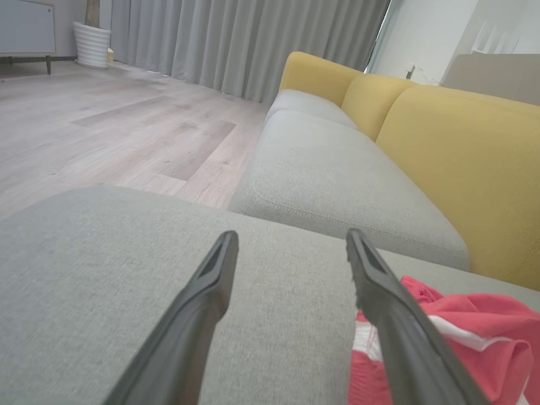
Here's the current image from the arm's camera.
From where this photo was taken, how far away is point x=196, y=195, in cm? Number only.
114.3
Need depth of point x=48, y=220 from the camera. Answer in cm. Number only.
31.4
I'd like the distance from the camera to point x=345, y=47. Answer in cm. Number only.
329.2
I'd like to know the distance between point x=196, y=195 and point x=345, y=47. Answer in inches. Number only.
121.0
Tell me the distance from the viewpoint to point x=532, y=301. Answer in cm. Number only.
37.8
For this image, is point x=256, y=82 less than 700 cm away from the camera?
yes
